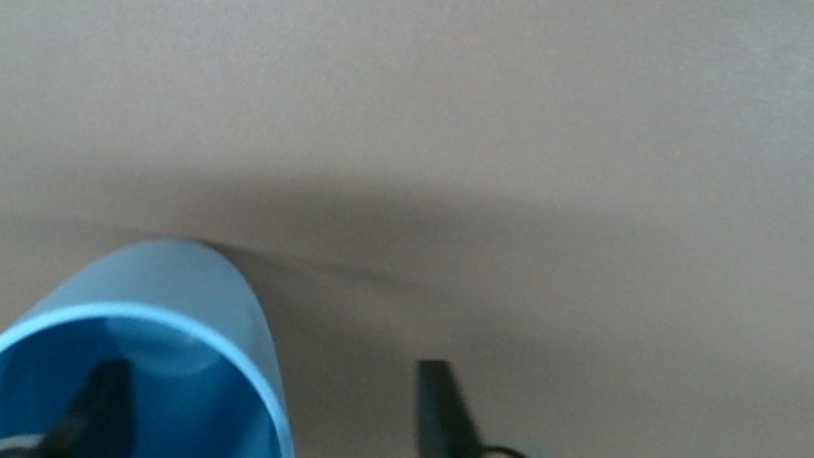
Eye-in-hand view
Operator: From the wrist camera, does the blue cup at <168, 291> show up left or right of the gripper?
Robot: Left.
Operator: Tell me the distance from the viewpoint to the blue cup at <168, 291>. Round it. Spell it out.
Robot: Sixteen centimetres.
